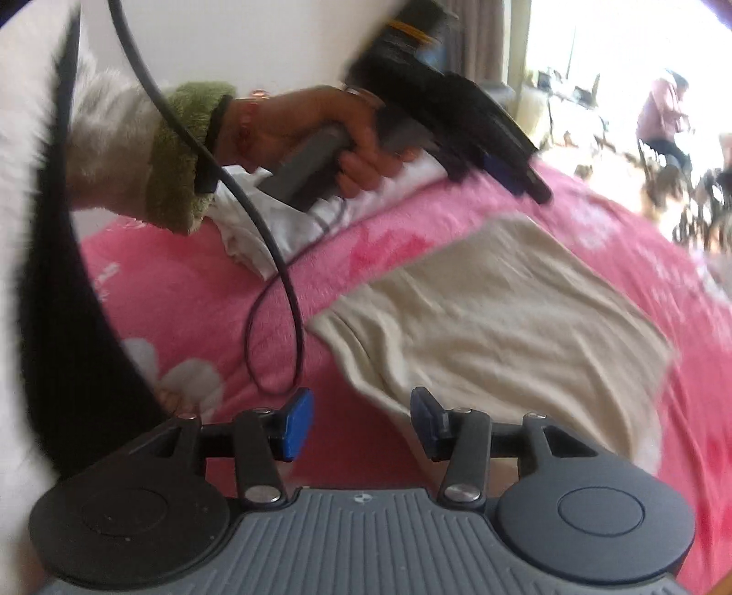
Prompt: Estimate the true distance between pixel (x=394, y=472) and pixel (x=517, y=108). I need it in millimeters.
Response: They're about 1911 millimeters apart.

Prompt: Pixel (x=261, y=469) further away than pixel (x=366, y=35)? Write 1 for yes and 0 for no.
Response: 0

Prompt: Check: pixel (x=425, y=414) nearer than 80 millimeters to camera? Write 1 for yes and 0 for no.
Response: 0

Prompt: From where this photo was taken, how far away is pixel (x=394, y=472), in millimeters?
Response: Pixel (x=394, y=472) sits about 208 millimeters away.

Prompt: Between pixel (x=261, y=469) and pixel (x=450, y=351), what's the distance, in millimeters?
Response: About 189 millimeters, straight-line.

Prompt: Work out how far pixel (x=517, y=108) is from the camera's viewpoint. I need it in millimeters.
Response: Depth: 1447 millimeters.

Prompt: Compute the depth of pixel (x=230, y=365) in camera coordinates. I need it in millimeters.
Response: Roughly 270 millimeters from the viewpoint.

Prompt: What distance is pixel (x=450, y=351) from the camera at, in millimeters?
Response: About 234 millimeters from the camera.

